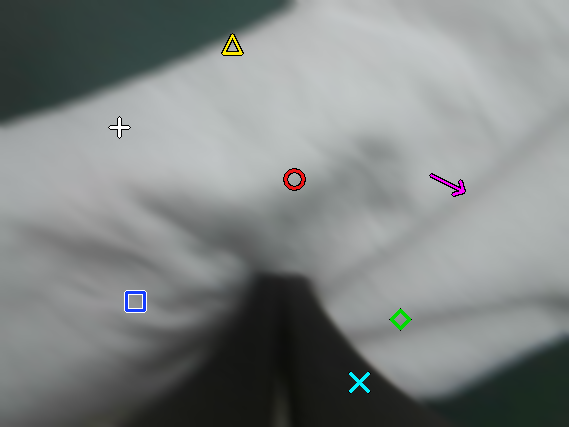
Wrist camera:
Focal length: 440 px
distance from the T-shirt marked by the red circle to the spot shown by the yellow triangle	0.04 m
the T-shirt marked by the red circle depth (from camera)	0.11 m
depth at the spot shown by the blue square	0.11 m
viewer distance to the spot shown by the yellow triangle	0.11 m
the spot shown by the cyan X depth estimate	0.07 m
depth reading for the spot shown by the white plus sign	0.10 m
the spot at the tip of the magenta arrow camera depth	0.12 m
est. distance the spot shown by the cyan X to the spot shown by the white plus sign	0.08 m
